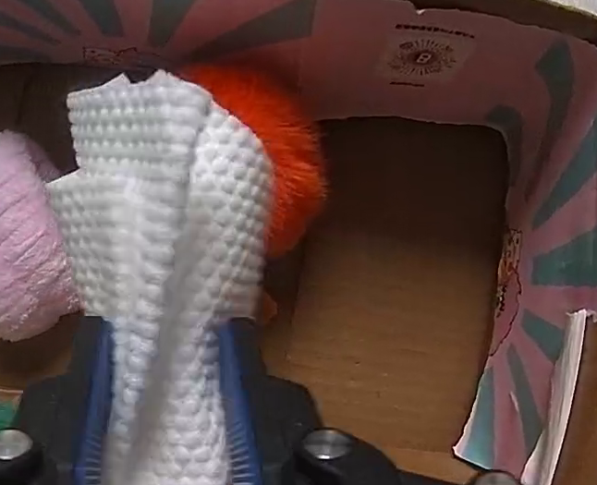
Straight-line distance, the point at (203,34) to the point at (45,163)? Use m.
0.080 m
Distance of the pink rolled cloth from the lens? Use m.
0.184 m
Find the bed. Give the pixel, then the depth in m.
Can't see any bed
